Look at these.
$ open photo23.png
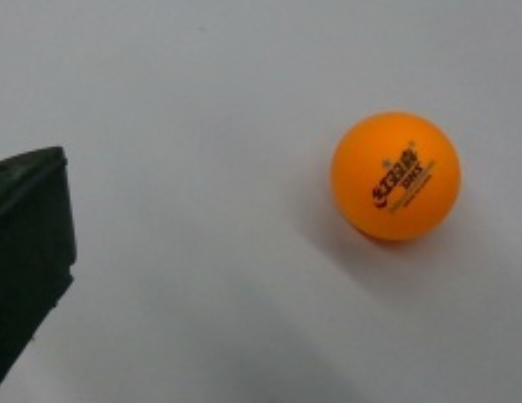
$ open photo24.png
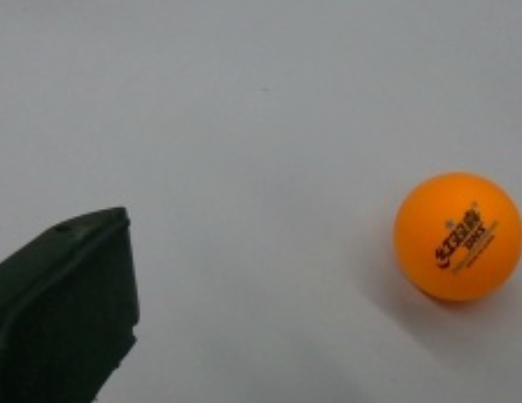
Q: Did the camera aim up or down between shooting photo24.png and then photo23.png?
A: down
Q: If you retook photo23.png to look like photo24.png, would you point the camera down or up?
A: up
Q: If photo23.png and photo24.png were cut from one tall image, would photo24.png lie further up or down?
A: up
